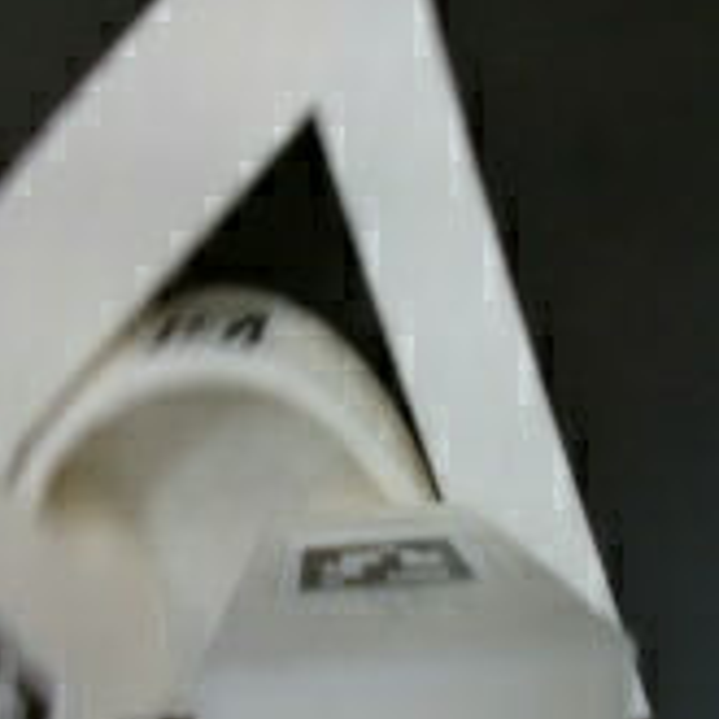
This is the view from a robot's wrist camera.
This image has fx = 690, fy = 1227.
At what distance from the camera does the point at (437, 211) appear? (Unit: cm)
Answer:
11.8 centimetres
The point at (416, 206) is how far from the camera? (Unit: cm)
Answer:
11.8 centimetres
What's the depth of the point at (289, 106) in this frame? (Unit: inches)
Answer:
4.6 inches
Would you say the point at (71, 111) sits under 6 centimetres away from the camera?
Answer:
No
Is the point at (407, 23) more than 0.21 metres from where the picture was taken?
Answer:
No
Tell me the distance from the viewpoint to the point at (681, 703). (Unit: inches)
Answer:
6.2 inches
